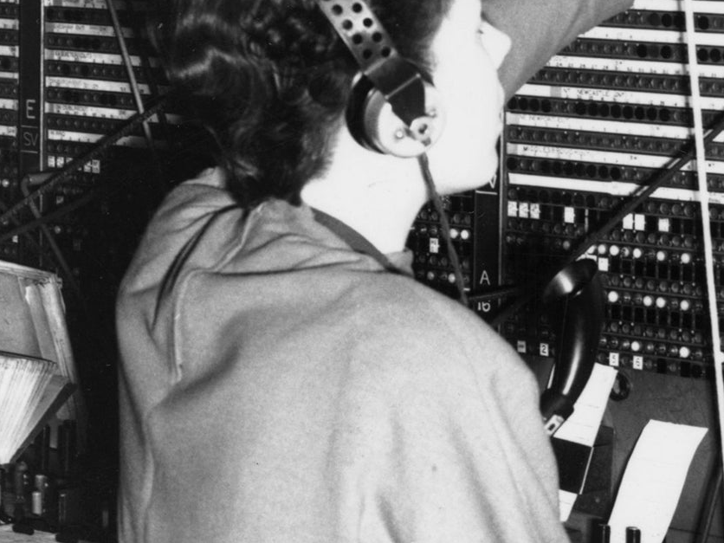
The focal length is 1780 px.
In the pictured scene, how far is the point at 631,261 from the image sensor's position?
2430mm

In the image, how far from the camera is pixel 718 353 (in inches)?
90.5

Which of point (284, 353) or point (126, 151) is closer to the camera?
point (284, 353)

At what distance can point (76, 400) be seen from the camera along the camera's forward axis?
290 centimetres

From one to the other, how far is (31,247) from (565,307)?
107cm

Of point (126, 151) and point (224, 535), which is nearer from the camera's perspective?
point (224, 535)

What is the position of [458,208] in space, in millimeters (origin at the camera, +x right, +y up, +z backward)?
(139, 91, -2563)

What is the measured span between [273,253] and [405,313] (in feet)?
0.59

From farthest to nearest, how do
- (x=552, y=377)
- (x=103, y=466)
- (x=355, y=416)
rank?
(x=103, y=466) > (x=552, y=377) > (x=355, y=416)

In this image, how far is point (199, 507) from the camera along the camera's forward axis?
4.82ft

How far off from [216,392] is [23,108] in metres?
1.56

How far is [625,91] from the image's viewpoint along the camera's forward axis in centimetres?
239

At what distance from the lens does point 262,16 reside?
154cm

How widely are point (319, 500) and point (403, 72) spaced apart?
36 cm

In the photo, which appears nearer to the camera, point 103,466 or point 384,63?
point 384,63

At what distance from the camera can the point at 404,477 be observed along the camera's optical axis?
137 cm

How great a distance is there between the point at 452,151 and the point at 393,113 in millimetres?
85

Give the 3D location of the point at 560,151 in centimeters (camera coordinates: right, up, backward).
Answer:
(28, 17, -246)

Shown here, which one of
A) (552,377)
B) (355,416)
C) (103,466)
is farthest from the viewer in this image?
(103,466)

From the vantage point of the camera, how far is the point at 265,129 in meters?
1.58

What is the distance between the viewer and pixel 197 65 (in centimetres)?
159

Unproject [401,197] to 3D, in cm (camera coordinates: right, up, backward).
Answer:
(4, 7, -160)

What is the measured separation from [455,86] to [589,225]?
2.98 feet
